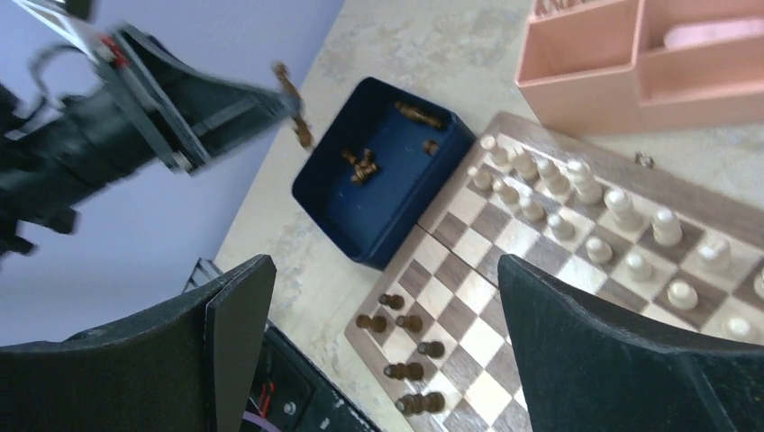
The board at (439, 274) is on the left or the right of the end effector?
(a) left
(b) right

b

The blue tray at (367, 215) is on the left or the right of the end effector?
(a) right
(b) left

b

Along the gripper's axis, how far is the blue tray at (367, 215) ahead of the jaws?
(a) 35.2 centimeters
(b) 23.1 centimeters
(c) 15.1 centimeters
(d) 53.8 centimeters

b

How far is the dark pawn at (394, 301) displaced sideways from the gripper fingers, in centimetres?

0.6 centimeters right

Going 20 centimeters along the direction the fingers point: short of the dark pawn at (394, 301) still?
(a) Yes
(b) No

b

